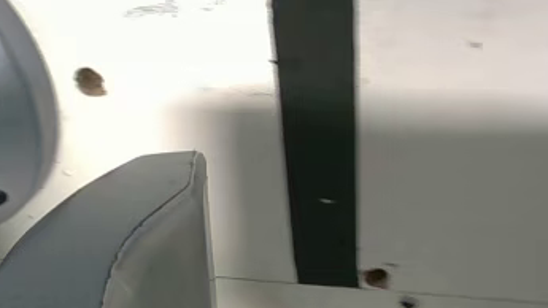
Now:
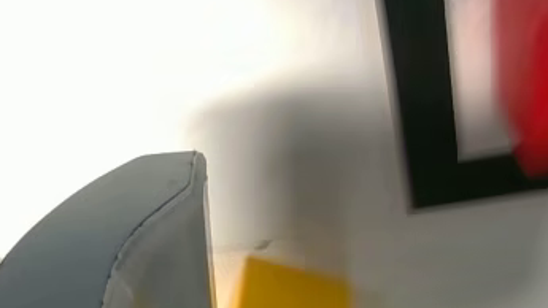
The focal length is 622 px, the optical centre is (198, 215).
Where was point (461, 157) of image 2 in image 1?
out of view
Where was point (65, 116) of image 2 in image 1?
out of view
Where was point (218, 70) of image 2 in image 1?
out of view
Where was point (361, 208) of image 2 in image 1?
out of view
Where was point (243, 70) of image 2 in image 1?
out of view
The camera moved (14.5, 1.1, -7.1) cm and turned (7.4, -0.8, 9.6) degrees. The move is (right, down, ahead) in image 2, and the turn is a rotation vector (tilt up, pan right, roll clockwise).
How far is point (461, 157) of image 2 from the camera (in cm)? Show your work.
Match in image 1: out of view, so can't triangulate
Depth by eye: about 19.6 cm
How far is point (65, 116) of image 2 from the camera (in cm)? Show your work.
Match in image 1: out of view, so can't triangulate
Depth by eye: about 21.1 cm
